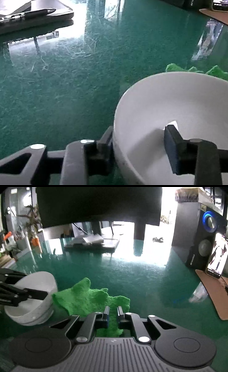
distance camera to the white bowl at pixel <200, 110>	15.8 centimeters.
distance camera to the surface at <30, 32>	30.4 centimeters.
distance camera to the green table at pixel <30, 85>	21.6 centimeters.
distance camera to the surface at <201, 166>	7.6 centimeters.
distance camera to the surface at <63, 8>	36.0 centimeters.
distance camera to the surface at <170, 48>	31.1 centimeters.
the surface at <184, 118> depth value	15.6 centimeters.
